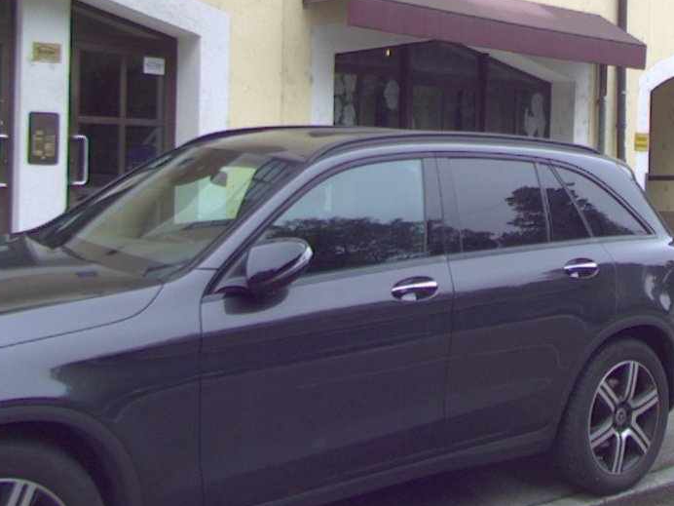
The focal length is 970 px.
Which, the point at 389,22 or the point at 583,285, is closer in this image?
the point at 583,285

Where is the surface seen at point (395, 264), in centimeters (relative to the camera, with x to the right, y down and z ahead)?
(23, 4, 375)

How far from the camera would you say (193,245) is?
3694 mm

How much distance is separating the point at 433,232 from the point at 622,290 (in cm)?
120

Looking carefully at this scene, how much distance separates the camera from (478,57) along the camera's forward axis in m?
12.3

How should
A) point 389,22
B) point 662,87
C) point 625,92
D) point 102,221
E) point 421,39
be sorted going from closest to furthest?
point 102,221 < point 389,22 < point 421,39 < point 625,92 < point 662,87

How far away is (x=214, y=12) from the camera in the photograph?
911cm

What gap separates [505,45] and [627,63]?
2771 mm

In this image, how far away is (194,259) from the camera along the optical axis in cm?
343

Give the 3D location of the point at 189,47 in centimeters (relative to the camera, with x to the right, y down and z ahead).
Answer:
(-139, -188, 920)

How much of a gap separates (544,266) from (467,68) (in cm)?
855

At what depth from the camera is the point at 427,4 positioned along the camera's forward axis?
382 inches

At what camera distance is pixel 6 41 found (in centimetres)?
835

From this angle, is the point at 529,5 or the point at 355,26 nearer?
the point at 355,26

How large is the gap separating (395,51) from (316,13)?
6.77ft

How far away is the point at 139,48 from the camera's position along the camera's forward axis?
912cm

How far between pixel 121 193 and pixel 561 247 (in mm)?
2062

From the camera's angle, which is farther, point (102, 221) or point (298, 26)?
point (298, 26)

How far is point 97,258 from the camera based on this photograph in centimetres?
363

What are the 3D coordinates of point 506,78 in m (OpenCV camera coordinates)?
(2.21, -2.17, 12.25)

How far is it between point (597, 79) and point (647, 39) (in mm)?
901

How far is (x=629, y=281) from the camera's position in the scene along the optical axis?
4.45 meters

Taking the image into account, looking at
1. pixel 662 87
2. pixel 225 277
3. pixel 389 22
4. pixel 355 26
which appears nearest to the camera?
pixel 225 277
